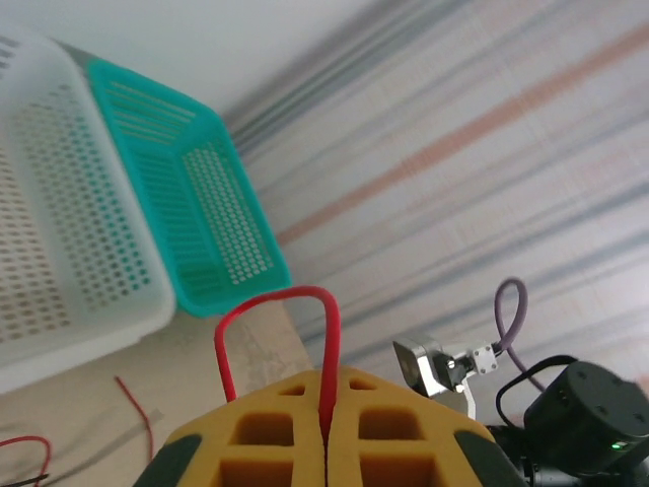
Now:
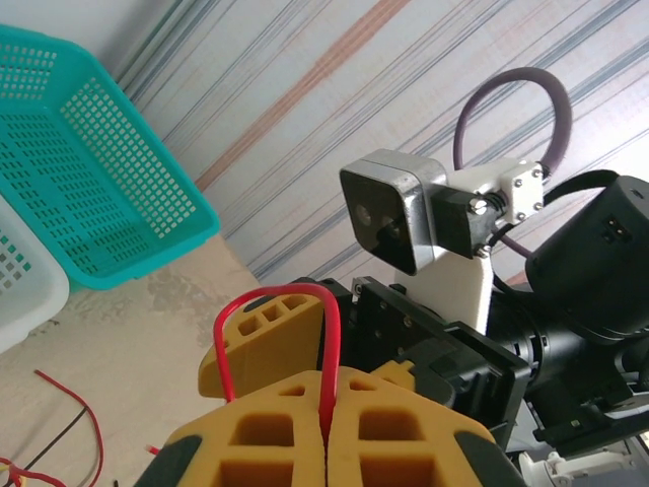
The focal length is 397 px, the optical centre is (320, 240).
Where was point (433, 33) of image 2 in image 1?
[515, 158]
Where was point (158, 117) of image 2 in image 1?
[250, 178]
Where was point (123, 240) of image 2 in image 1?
[204, 278]
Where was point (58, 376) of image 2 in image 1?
[130, 388]
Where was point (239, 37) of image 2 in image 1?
[340, 128]
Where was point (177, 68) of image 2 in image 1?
[279, 142]
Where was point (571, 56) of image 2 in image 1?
[644, 202]
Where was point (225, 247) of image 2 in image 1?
[283, 307]
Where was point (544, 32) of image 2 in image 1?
[619, 177]
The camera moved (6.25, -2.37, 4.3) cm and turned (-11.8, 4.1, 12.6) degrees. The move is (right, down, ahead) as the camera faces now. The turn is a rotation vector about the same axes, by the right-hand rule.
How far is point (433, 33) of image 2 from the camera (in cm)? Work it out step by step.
In image 1: (515, 158)
Lens distortion: small
Without the rotation = (515, 158) rotated by (11.8, -4.1, -12.6) degrees = (462, 32)
Shift in x = 462 - 433 = 29 px
Pixels from centre = 462 - 320 = 142 px
Depth = (focal length · move right - pixels from centre · move ahead) / shift = (397 · 6.25 - 142 · 4.3) / 29 = (2481.25 - 610.6) / 29 = 1870.65 / 29 = 64.5 cm
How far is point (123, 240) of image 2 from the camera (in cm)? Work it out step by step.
In image 1: (204, 278)
Lens distortion: small
Without the rotation = (204, 278) rotated by (11.8, -4.1, -12.6) degrees = (176, 225)
Shift in x = 176 - 123 = 53 px
Pixels from centre = 176 - 320 = -144 px
Depth = (focal length · move right - pixels from centre · move ahead) / shift = (397 · 6.25 - (-144) · 4.3) / 53 = (2481.25 - (-619.2)) / 53 = 3100.45 / 53 = 58.5 cm
